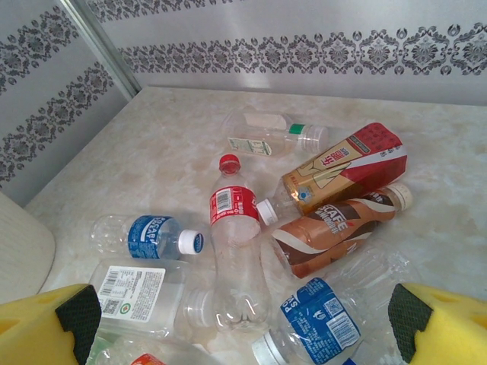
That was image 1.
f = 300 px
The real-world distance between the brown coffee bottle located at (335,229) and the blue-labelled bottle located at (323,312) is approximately 3 inches.
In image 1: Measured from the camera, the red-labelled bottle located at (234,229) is 14 inches away.
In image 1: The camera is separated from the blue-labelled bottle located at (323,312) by 10 inches.
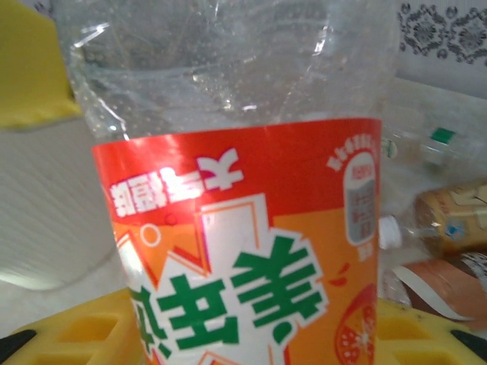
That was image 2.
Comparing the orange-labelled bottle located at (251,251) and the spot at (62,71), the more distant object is the spot at (62,71).
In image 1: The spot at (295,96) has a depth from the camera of 22 inches.
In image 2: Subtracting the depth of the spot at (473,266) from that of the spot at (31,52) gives -4 inches.
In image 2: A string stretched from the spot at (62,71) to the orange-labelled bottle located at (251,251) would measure 5 inches.
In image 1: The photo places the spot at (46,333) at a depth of 3 inches.
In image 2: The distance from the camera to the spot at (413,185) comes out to 14 inches.
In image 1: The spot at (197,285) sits 13 inches from the camera.
